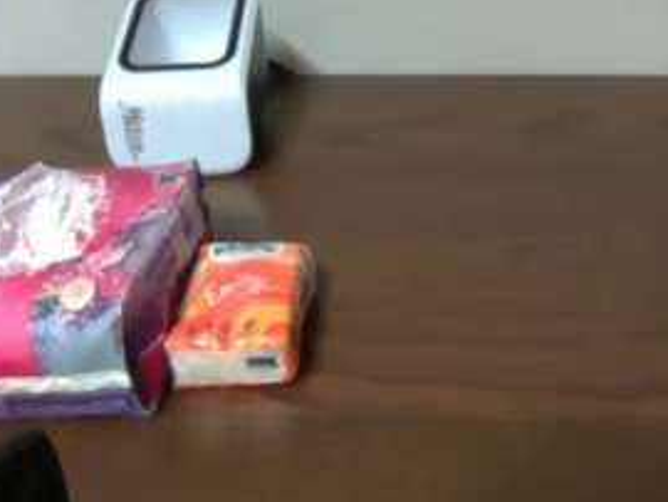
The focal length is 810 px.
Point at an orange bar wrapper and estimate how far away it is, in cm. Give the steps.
Position in the image: (251, 288)
Opposite edges: (181, 315), (303, 315)
Apparent span = 303 − 181 = 122 px
True span ≈ 5.1 cm
Depth = focal length × true span ÷ apparent span = 810 × 5.1 ÷ 122 = 33.9 cm
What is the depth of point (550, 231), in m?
0.430
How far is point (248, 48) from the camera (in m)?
0.484
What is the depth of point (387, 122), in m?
0.549
